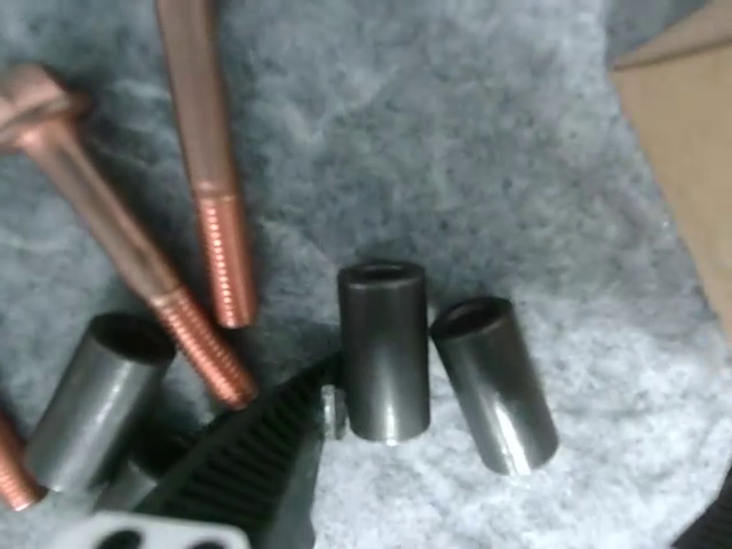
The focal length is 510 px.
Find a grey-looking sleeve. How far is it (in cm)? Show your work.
Pixel: (101, 400)
Edges: (56, 491), (143, 319)
Size in the image = sqrt((143 - 56)**2 + (491 - 319)**2) = 193 px
Real size ~ 3.6 cm
Depth = focal length * real size / size in the image = 510 * 3.6 / 193 = 9.5 cm
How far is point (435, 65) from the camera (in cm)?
8.5
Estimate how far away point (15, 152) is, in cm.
8.6
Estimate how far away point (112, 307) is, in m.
0.099
